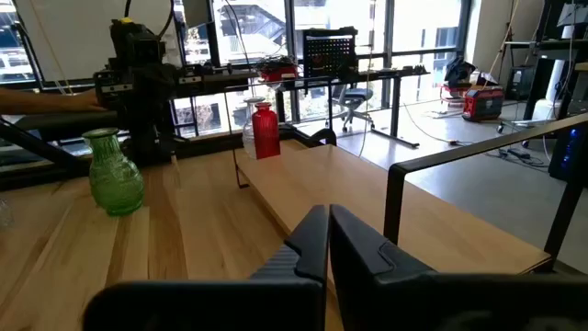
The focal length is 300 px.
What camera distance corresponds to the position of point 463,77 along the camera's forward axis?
15.334 feet

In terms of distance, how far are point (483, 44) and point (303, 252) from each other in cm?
574.9

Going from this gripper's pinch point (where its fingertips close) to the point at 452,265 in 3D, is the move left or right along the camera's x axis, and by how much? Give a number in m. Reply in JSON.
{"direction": "right", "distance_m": 0.129}

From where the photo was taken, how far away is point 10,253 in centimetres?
39.8

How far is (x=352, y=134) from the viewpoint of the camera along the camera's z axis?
3788mm

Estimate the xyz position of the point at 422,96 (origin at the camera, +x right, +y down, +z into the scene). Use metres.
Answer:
(1.900, -1.084, 4.637)

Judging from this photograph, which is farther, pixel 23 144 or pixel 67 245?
pixel 23 144

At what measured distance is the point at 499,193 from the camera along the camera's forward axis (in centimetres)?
222.0

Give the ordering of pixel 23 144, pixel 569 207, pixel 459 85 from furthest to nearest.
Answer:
pixel 459 85 > pixel 23 144 > pixel 569 207

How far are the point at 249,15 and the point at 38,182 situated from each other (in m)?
3.197

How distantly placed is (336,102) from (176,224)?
11.706ft

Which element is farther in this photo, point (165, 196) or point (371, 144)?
point (371, 144)

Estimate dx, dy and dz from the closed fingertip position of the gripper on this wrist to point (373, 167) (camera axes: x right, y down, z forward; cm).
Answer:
(11.1, -1.5, 38.5)

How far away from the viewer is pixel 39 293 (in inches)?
12.86

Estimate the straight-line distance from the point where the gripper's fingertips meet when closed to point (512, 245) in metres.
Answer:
0.280

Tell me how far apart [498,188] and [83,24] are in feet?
12.006

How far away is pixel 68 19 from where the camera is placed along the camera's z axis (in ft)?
8.112

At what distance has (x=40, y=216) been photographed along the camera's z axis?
1.589ft

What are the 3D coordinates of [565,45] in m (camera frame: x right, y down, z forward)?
(2.448, -1.109, 2.735)

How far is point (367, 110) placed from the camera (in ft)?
12.903

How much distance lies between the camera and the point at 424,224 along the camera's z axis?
33.5 centimetres

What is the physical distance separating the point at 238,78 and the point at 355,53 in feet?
5.529

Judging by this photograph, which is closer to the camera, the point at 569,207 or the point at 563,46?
the point at 569,207

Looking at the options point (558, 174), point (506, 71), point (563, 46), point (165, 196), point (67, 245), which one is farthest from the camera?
point (506, 71)

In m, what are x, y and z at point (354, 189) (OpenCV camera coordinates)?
(0.077, 0.034, 0.424)

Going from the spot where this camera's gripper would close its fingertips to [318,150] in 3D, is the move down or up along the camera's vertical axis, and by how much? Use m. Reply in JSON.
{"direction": "up", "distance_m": 0.049}

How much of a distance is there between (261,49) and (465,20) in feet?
10.946
